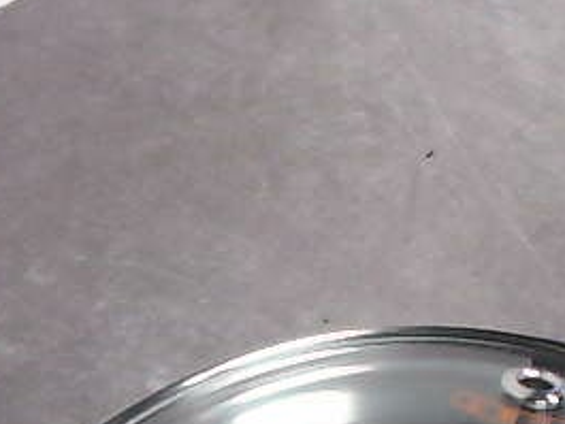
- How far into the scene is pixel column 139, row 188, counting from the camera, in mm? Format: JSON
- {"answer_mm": 483}
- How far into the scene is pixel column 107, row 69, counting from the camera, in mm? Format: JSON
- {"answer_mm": 571}
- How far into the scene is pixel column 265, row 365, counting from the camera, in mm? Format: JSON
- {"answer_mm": 184}
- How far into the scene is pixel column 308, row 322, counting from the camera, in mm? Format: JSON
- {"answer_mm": 404}
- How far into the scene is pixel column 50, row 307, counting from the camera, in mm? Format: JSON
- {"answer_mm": 422}
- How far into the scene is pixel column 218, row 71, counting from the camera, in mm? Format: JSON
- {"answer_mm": 564}
